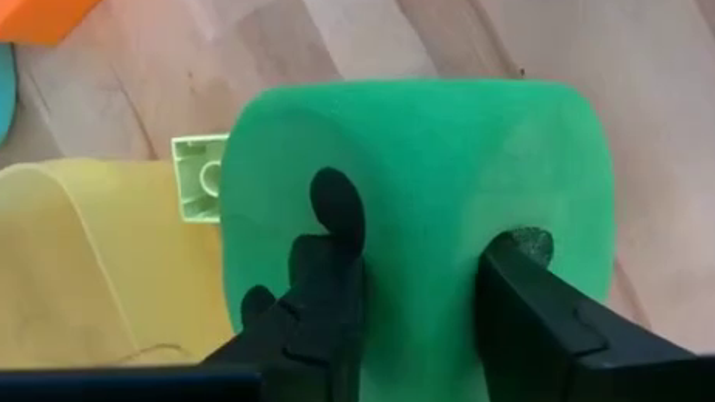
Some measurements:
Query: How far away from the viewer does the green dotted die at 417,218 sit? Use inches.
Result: 3.5
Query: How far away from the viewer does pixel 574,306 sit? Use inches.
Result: 2.8
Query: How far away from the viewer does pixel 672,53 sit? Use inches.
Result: 5.9
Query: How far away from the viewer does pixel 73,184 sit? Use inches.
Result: 6.1
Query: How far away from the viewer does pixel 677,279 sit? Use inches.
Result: 6.5
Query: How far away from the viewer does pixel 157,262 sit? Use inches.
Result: 6.8
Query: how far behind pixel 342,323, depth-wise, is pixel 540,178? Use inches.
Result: 1.2
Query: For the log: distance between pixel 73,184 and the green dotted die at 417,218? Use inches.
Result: 4.6
